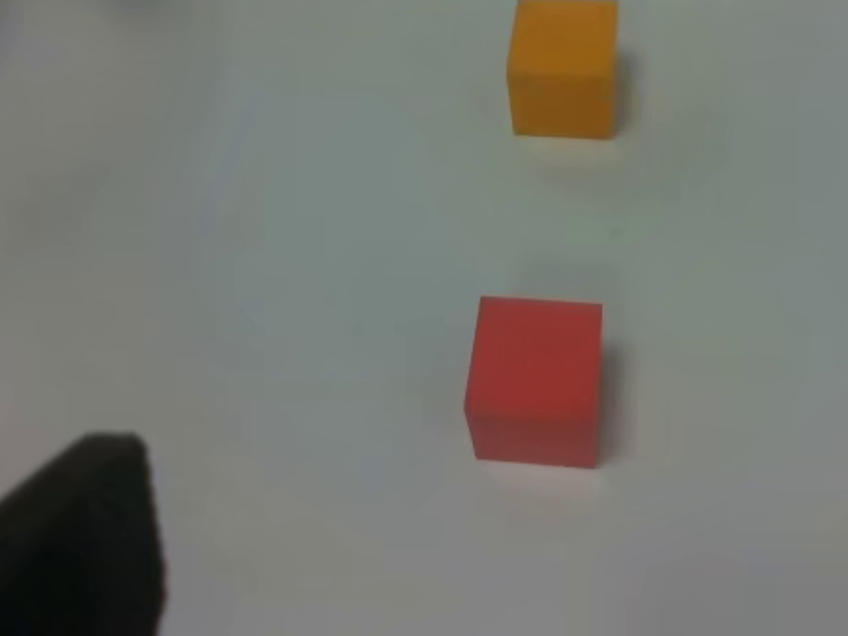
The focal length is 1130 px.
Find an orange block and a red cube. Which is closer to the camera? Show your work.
Orange block: at (565, 36), depth ≈ 44.0 cm
Red cube: at (531, 406), depth ≈ 34.7 cm
Comparison: 34.7 < 44.0
Answer: red cube
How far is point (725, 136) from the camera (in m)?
0.46
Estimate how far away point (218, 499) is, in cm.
38.0
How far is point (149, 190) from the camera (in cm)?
46.1
